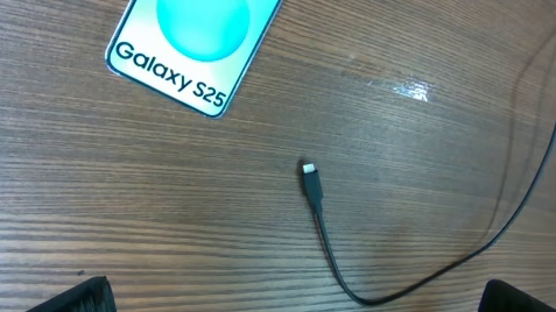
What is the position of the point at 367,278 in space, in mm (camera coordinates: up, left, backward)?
(-111, -81, -334)

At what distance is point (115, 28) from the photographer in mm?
207

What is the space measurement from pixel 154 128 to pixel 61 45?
0.06m

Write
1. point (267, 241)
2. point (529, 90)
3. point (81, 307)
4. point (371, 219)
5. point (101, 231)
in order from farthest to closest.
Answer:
point (529, 90), point (371, 219), point (267, 241), point (101, 231), point (81, 307)

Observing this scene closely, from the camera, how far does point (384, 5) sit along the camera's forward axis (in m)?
0.27

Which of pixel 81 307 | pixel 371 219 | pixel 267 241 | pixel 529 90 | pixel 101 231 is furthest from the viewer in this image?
pixel 529 90

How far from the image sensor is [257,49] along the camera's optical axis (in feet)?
0.76

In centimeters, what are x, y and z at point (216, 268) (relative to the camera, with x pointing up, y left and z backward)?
(-8.0, 4.4, -27.0)

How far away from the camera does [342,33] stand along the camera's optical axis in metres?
0.26

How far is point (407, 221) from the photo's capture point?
13.13 inches

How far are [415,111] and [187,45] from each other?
0.19 meters

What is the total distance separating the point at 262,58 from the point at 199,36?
43 mm

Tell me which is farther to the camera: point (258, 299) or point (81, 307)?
point (258, 299)

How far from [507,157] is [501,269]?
144mm

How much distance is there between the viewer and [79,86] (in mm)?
208

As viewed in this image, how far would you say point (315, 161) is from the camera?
278mm

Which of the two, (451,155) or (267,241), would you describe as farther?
(451,155)

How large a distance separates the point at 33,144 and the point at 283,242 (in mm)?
172

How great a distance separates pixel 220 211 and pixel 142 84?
9.7 centimetres

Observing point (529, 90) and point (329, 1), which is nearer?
point (329, 1)

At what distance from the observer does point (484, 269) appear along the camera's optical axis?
404 millimetres

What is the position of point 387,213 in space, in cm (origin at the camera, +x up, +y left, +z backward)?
(-5.0, -9.5, -32.1)

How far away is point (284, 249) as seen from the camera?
289 mm
